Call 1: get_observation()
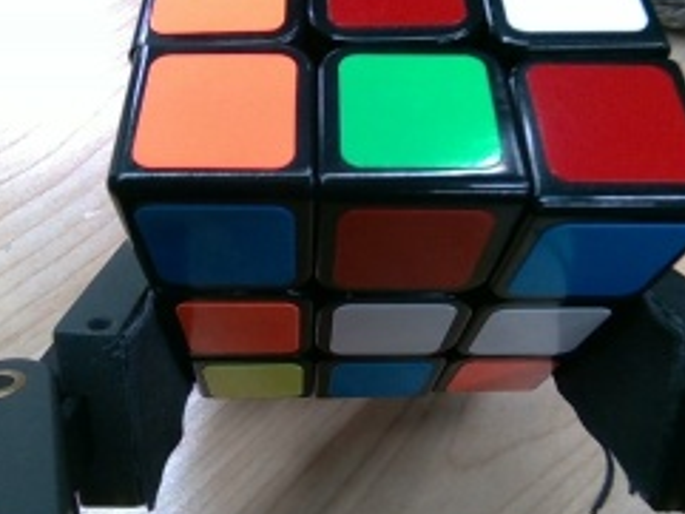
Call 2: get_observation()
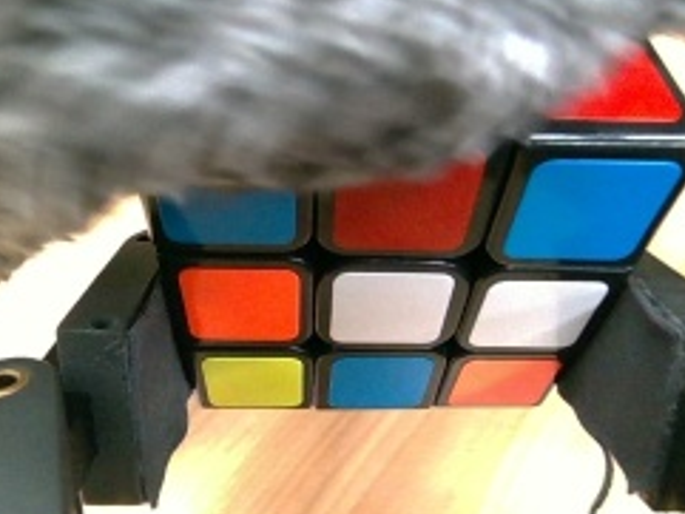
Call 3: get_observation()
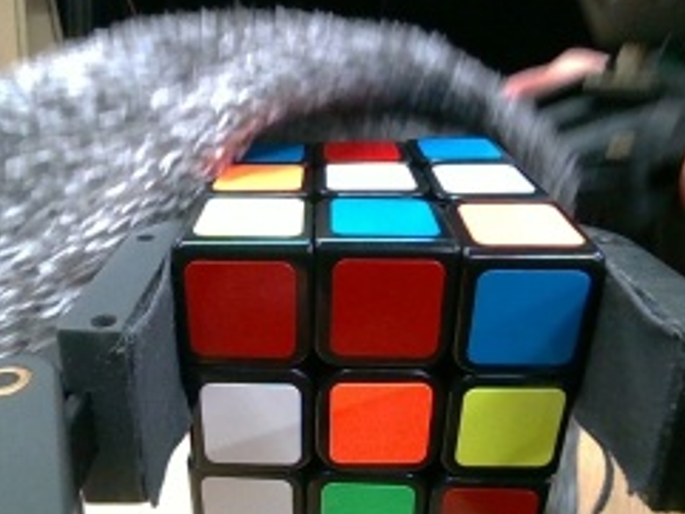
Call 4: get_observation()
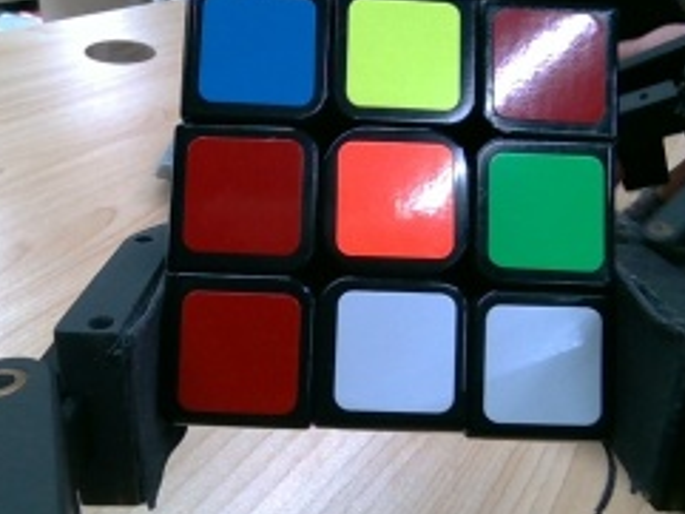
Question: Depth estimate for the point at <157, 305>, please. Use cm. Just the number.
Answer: 8.0

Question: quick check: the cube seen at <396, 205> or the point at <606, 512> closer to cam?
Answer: cube seen at <396, 205>

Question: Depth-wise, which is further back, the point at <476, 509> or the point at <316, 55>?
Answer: point at <476, 509>

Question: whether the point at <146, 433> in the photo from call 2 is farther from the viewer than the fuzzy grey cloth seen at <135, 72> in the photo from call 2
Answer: Yes.

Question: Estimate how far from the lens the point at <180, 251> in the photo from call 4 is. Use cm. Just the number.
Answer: 8.4

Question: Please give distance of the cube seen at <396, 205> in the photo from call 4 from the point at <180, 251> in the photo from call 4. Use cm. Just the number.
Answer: 3.0

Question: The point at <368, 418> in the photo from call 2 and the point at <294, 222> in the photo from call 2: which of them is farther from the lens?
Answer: point at <368, 418> in the photo from call 2

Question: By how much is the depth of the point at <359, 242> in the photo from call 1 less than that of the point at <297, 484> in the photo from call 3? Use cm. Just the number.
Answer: 3.3

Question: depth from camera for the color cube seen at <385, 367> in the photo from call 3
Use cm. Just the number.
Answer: 8.8

